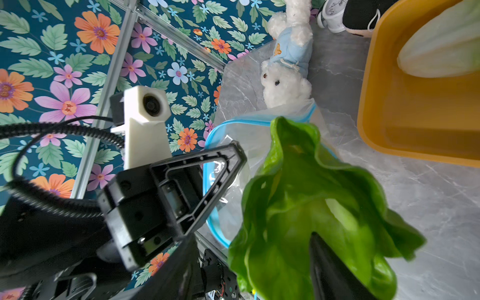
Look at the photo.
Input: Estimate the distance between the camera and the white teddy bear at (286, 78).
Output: 40.1 cm
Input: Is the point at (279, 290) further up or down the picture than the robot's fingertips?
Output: down
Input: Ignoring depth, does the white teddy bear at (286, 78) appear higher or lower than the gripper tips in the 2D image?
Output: higher
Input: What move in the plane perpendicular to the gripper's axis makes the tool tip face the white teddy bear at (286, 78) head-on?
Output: 8.8 cm right, 4.4 cm up
